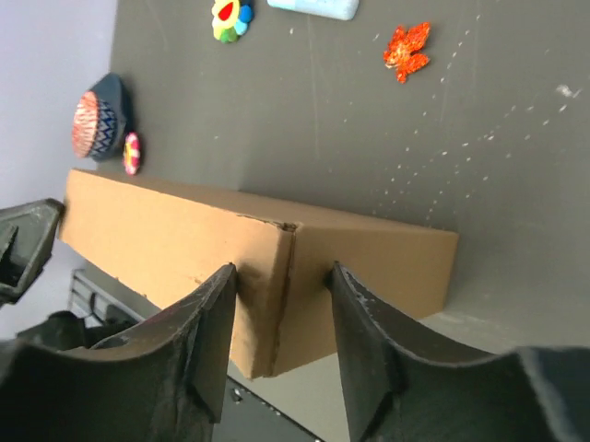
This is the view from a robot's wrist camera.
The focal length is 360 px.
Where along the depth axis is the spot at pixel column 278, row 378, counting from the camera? roughly 37.6 centimeters
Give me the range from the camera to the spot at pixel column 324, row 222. roughly 16.0 centimeters
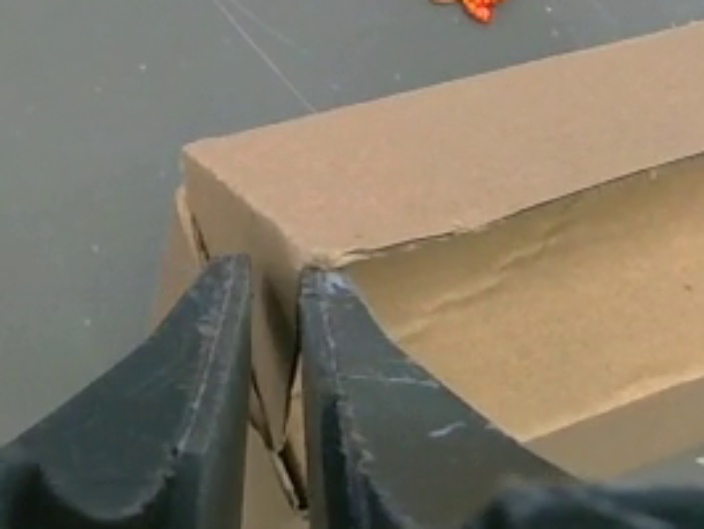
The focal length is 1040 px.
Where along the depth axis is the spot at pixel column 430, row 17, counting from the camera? roughly 44.1 centimeters
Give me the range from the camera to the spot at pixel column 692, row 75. roughly 19.8 centimeters
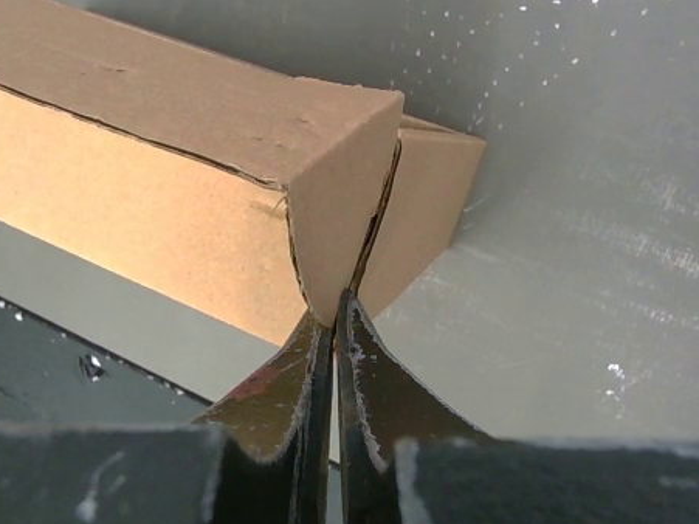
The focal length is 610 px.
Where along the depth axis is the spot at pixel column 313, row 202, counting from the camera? roughly 14.5 centimeters
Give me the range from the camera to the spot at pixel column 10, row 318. roughly 42.4 centimeters
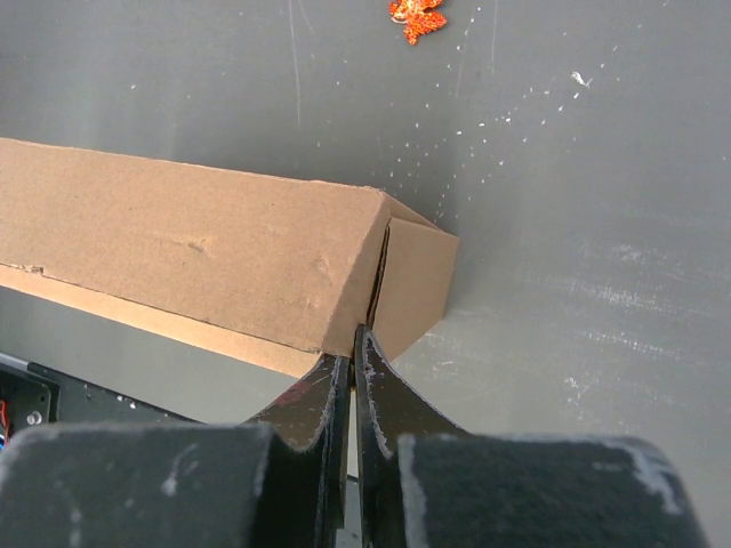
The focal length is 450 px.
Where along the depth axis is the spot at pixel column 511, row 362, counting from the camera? roughly 30.9 centimeters
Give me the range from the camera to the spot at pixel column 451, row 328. roughly 32.0 centimeters
